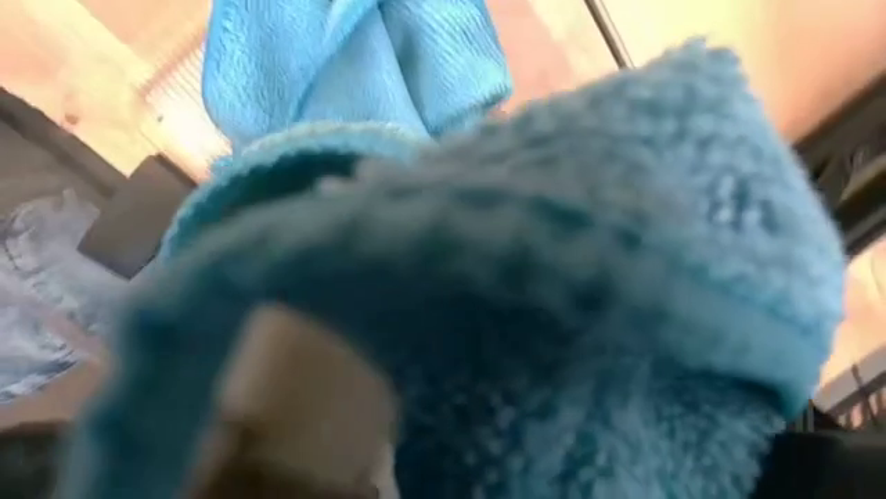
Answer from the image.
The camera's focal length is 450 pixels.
How far off is the sky-blue microfiber towel at pixel (579,277) from the hand's fingertips, in meters?
Answer:
0.055 m
